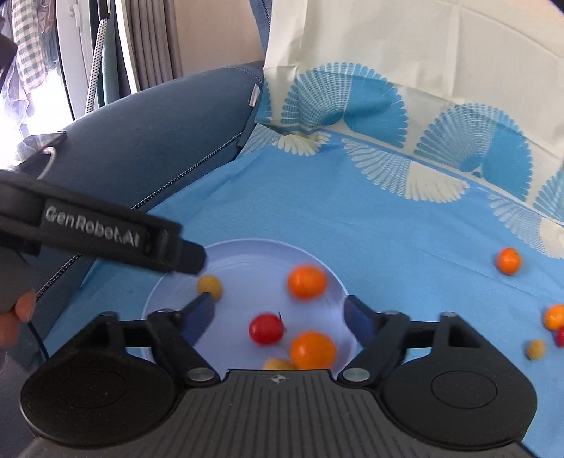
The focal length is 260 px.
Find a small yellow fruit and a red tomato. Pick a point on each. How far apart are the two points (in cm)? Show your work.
Small yellow fruit: at (278, 363), depth ≈ 19.2 cm
Red tomato: at (266, 328), depth ≈ 21.1 cm
Gap across the image ≈ 2.6 cm
Depth gap = 21.1 - 19.2 = 1.9 cm
Distance = √(gap across the image² + depth gap²) = √(2.6² + 1.9²) = 3.2 cm
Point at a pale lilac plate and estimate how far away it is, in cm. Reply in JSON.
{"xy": [246, 253], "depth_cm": 28.6}
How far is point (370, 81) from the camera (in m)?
0.411
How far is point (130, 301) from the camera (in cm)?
25.0
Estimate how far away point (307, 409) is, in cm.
4.6
